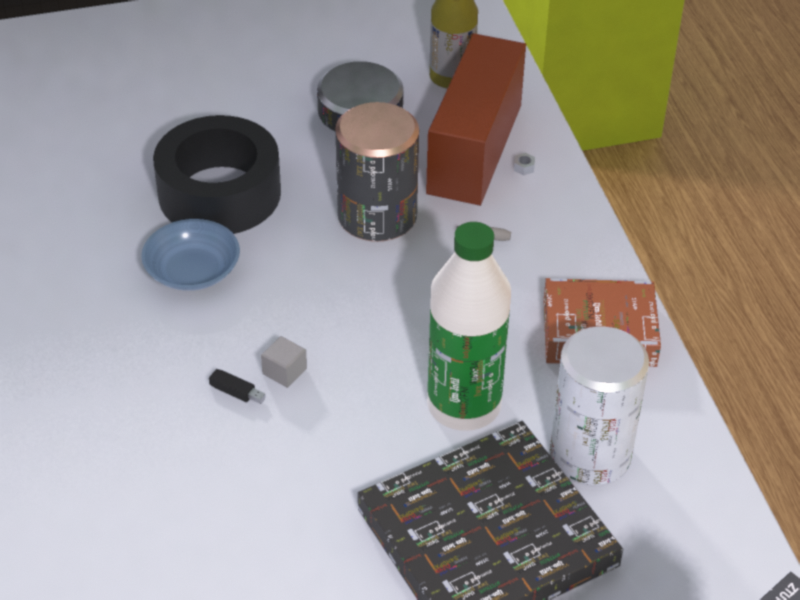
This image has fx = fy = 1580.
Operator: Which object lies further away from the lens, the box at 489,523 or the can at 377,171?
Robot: The can
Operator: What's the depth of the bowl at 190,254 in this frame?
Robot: 1.4 metres
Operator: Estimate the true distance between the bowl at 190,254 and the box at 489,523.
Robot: 0.4 metres
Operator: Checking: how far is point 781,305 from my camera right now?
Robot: 2.5 metres
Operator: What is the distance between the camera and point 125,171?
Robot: 1.5 metres
